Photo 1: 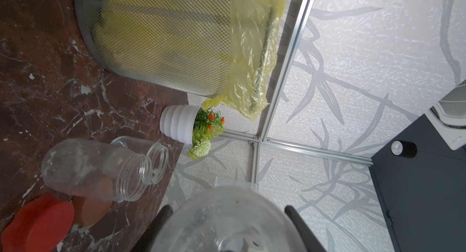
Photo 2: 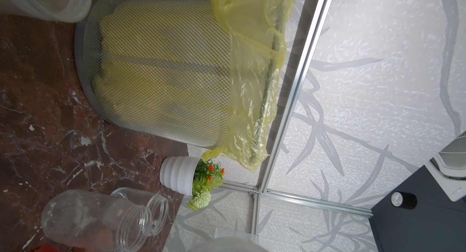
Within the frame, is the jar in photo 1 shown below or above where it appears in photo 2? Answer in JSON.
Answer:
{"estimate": "above"}
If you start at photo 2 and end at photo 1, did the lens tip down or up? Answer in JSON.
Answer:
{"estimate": "down"}
